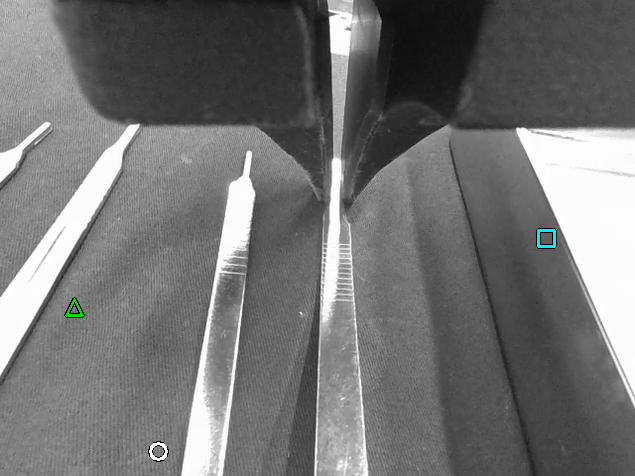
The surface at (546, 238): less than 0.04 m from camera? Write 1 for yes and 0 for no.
0

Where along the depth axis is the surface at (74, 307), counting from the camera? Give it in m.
0.106 m

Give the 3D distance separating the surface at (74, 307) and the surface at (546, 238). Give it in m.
0.135 m

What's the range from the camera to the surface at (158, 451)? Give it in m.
0.089 m

